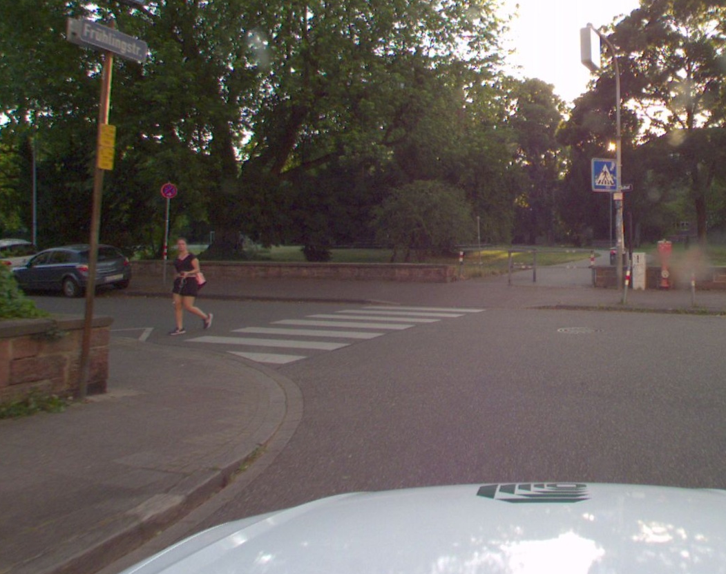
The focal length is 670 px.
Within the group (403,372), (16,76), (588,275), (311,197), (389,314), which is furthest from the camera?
(16,76)

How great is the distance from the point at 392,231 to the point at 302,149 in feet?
30.0

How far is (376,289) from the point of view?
61.3ft

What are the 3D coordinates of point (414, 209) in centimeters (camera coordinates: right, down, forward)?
(173, -239, 2107)

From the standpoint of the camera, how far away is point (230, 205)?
24.5m

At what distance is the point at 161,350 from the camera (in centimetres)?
1043

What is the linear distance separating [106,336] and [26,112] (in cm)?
2455

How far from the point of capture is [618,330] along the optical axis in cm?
963

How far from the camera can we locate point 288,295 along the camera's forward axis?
18.7 meters

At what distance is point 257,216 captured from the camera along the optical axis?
23.9 metres

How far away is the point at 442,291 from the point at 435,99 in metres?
7.42

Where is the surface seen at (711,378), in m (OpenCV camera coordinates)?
(3.52, 0.94, 6.28)

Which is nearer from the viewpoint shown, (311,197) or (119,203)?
(311,197)

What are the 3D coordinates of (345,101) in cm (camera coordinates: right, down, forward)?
(-50, -710, 2633)

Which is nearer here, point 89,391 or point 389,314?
point 89,391

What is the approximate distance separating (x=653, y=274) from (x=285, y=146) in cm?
1654

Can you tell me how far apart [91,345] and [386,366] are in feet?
9.72

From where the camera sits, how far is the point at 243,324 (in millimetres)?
12831

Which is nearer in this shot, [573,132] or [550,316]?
[550,316]

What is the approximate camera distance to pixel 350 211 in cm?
2467

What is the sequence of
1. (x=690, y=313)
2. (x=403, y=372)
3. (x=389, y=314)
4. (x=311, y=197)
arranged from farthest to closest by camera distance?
(x=311, y=197)
(x=389, y=314)
(x=690, y=313)
(x=403, y=372)

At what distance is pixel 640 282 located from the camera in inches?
637

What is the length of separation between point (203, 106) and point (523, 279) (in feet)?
38.3
